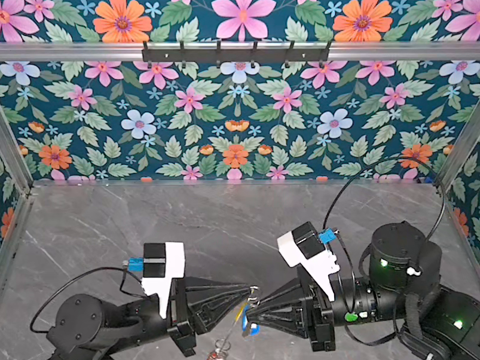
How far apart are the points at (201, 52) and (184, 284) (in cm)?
59.0
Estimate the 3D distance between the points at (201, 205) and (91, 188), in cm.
31.5
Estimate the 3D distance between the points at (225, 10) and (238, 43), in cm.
8.3
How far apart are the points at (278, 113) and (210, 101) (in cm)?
17.5
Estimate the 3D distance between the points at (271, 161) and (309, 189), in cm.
13.3
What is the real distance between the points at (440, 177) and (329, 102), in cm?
42.4
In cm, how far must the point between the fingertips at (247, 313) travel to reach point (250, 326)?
2.2
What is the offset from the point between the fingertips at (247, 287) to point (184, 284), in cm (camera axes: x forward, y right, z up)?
-0.6, -7.8, 0.4
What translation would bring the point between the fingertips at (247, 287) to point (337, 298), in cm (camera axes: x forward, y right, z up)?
-2.1, 10.7, -1.1
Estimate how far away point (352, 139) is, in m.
1.168
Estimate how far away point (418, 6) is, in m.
0.890
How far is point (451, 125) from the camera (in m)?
1.128
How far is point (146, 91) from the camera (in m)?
1.050
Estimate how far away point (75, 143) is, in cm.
116.3
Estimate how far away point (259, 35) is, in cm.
94.0
